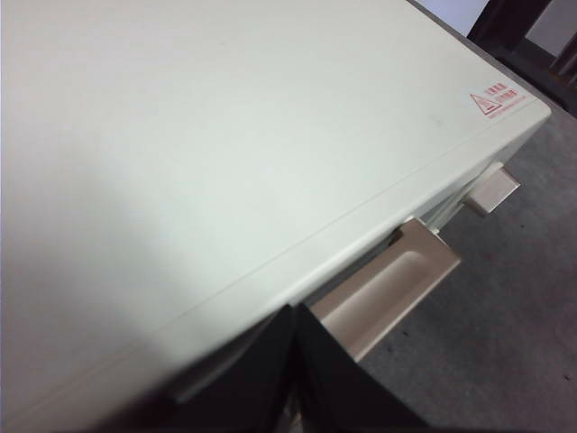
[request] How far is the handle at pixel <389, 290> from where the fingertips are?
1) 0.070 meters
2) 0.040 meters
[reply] 2)
